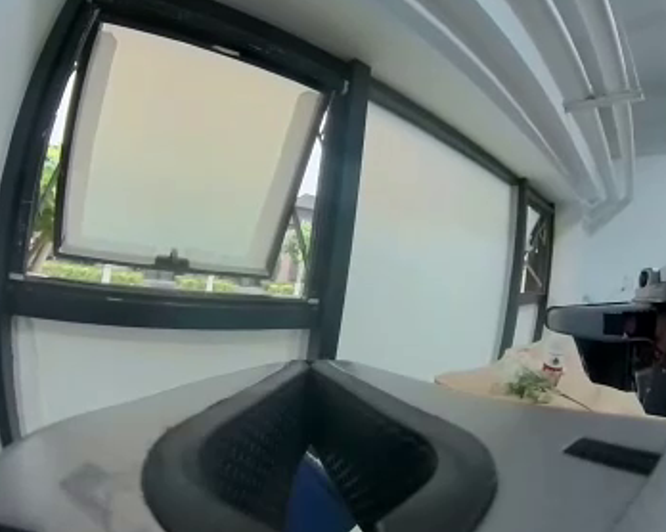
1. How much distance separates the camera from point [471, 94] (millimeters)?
987 millimeters
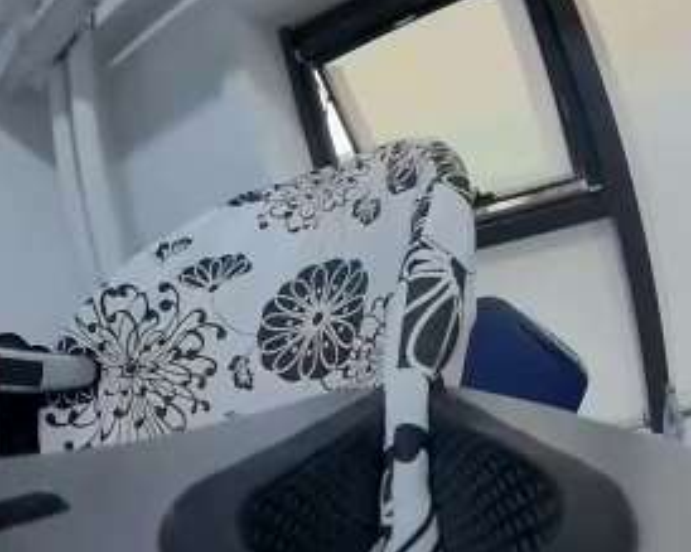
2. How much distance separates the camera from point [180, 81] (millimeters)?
1160 millimeters
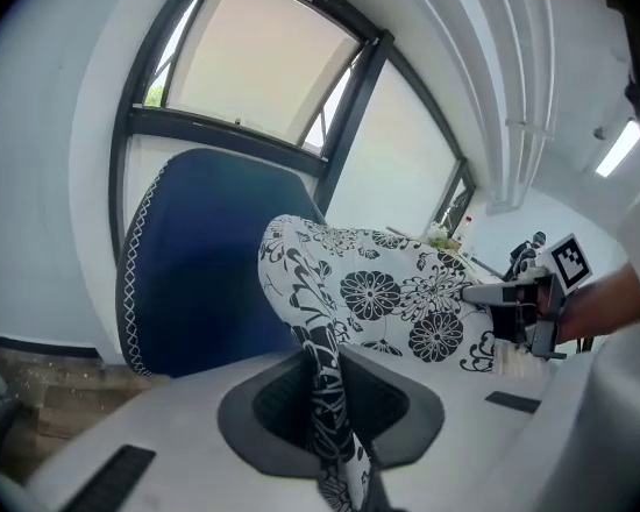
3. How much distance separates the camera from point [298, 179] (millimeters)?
361 millimeters
